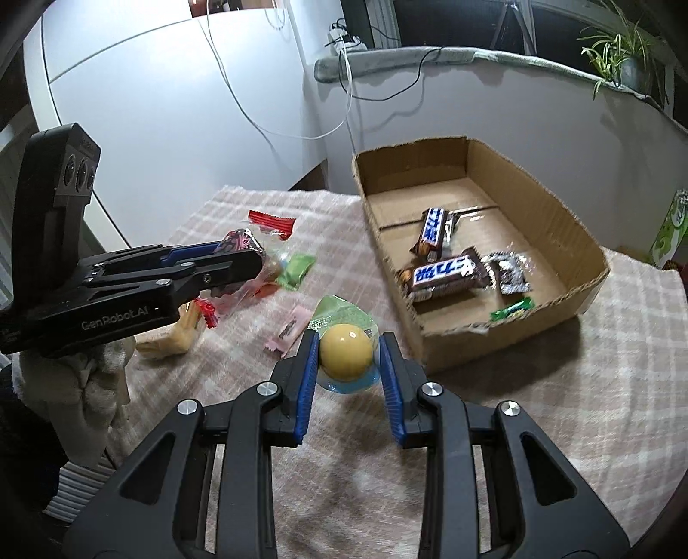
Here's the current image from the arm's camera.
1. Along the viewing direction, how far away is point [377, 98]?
approximately 0.579 m
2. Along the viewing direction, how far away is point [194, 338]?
approximately 0.230 m
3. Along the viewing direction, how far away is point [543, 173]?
approximately 0.485 m
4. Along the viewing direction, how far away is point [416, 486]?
approximately 0.117 m
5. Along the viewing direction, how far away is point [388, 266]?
approximately 0.166 m
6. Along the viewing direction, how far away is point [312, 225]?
approximately 0.319 m
